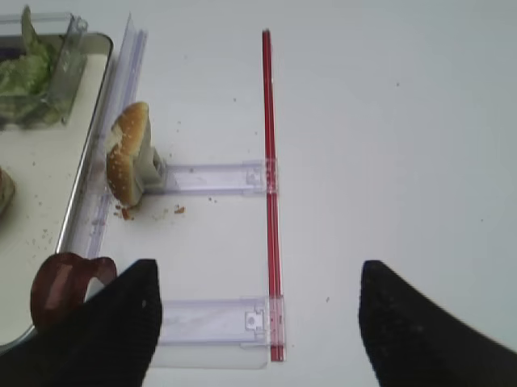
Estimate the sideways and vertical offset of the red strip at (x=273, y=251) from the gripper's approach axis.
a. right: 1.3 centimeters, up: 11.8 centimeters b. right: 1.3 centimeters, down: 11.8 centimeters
b
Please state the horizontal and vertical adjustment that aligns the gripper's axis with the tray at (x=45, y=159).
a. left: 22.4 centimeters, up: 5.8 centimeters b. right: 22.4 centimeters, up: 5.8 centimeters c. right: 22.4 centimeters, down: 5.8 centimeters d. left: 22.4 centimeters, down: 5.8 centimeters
d
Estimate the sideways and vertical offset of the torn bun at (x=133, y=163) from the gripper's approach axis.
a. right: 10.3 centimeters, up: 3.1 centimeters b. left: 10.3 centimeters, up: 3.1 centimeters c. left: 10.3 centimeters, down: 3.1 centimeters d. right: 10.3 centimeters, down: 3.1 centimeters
c
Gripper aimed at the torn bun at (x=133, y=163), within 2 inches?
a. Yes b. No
b
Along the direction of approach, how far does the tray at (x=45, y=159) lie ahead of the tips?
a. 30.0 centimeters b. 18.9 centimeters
a
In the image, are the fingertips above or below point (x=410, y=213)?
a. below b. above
a
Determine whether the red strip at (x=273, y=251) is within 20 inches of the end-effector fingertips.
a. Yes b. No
a
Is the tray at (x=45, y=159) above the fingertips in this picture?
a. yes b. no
a
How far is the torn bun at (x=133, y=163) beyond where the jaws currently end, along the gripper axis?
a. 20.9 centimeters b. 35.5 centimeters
a
